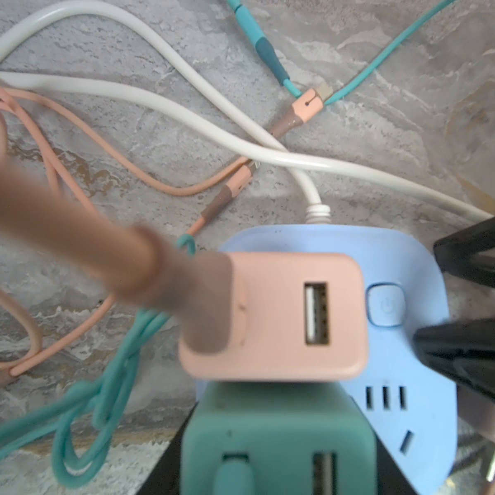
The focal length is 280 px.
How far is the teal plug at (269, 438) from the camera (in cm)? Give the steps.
Real size ≈ 3.9 cm
Opposite edges: (182, 438), (374, 438)
Size in the image = 374 - 182 = 192 px
Depth = focal length * real size / size in the image = 280 * 3.9 / 192 = 5.7 cm
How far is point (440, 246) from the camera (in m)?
0.124
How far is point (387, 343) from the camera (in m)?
0.105
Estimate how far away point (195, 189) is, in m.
0.140
